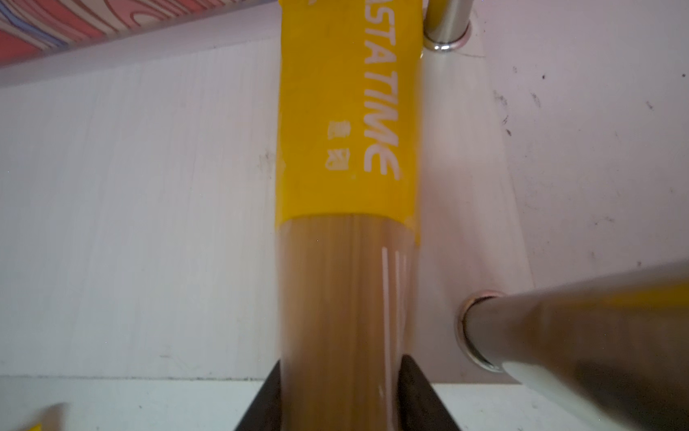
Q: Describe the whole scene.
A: Dark gripper fingers at the bottom edge hold a long, motion-blurred package with a yellow label and white lettering. Beneath it is a pale board with shiny metal posts on the right side, each with a ring at its base. A red patterned surface shows at the top left, and a small blurry yellow item peeks in at the bottom left.
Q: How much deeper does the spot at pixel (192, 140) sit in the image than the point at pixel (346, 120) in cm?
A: 5.0
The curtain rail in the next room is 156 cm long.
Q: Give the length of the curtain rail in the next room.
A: The curtain rail is 156 cm long.
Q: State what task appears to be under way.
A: The gripper seems to be picking up or placing a long package over a pale board.
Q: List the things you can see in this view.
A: There is a long package with a yellow label, dark gripper fingers, shiny metal posts, a pale board, and a red patterned surface in a corner.
